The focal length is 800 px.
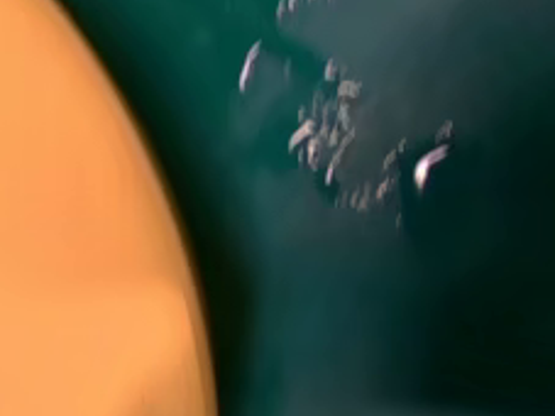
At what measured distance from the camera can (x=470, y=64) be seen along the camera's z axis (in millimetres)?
111

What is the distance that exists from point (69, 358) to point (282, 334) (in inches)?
1.41

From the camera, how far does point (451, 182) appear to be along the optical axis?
114mm

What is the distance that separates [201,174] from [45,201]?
26 mm

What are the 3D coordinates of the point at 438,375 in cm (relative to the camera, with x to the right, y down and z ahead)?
(2.3, 2.4, 11.8)

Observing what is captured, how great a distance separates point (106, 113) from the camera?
12.1 cm

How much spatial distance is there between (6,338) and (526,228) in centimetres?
8.3

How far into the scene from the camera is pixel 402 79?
0.372 feet

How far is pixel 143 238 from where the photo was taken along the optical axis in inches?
4.79

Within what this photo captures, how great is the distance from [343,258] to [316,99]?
2.3 cm

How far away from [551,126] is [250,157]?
0.130 ft

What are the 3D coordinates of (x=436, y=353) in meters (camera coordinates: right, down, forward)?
(0.022, 0.021, 0.118)

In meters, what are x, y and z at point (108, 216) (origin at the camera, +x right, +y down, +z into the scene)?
(-0.026, 0.001, 0.122)

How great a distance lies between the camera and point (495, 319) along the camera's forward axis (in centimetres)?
11.5

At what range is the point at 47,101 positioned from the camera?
4.80 inches

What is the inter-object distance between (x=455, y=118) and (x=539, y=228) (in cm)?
1.8

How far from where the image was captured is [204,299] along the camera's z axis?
125mm

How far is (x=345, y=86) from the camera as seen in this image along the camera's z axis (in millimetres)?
115
